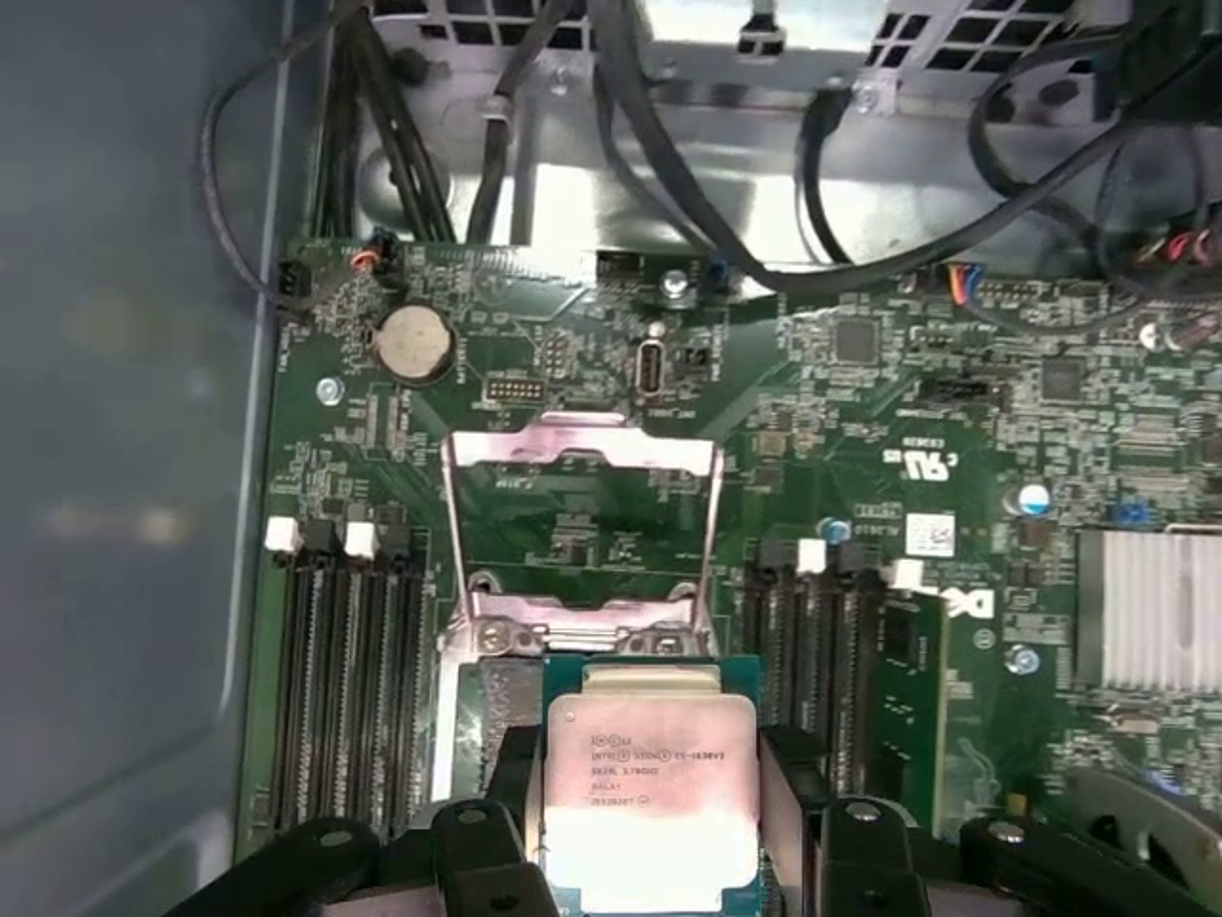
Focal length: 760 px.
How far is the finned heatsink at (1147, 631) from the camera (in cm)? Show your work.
Actual size ≈ 4.1 cm
Edge pixels: (1147, 532), (1147, 688)
Size in pixels = 688 − 532 = 156 px
Depth = focal length × actual size / size in pixels = 760 × 4.1 / 156 = 20.0 cm
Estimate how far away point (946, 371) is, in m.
0.21
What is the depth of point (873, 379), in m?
0.21
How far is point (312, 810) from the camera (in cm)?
20.2
